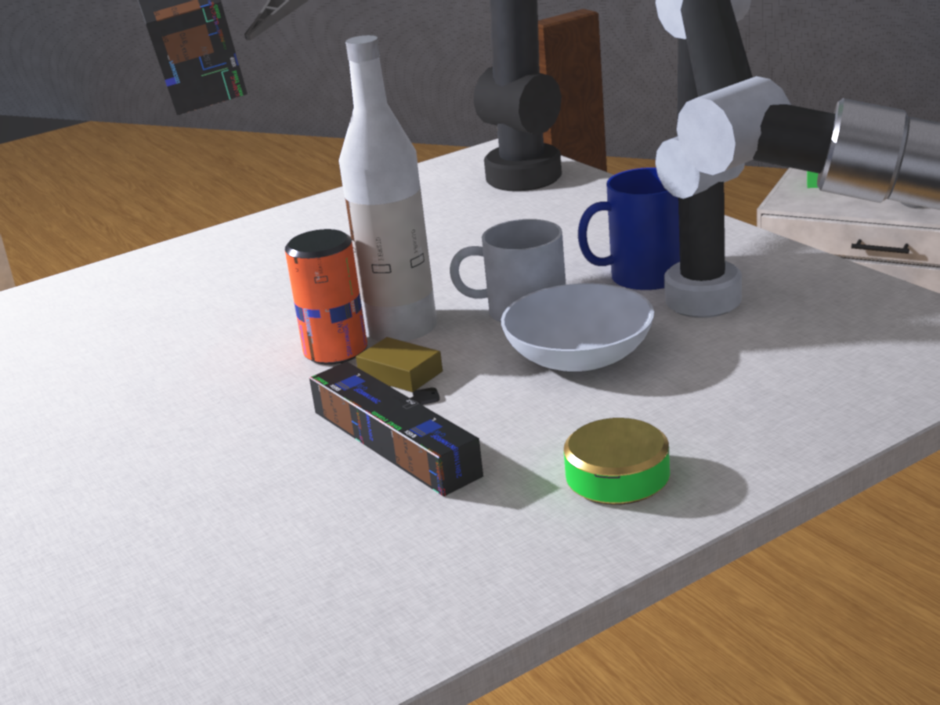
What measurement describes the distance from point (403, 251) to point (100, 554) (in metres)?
0.426

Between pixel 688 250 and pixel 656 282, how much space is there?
8.6 centimetres

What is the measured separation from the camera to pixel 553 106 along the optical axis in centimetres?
166.7

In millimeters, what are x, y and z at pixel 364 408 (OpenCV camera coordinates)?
(-92, 49, 1139)

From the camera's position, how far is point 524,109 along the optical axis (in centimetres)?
163.4

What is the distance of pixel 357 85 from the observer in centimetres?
124.0

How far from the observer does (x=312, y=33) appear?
188.73 inches

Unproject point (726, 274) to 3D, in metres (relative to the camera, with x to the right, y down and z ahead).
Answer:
(0.258, -0.078, 1.319)

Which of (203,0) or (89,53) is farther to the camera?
(89,53)

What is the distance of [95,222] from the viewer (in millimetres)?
4396

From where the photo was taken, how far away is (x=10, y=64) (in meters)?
5.569

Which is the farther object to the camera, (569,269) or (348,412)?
(569,269)

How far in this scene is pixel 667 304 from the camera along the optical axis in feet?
4.387

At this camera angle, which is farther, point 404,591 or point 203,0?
point 203,0

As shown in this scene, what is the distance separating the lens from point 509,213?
1622 millimetres

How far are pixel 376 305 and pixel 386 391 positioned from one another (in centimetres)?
18.0

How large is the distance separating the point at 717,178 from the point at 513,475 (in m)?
0.376

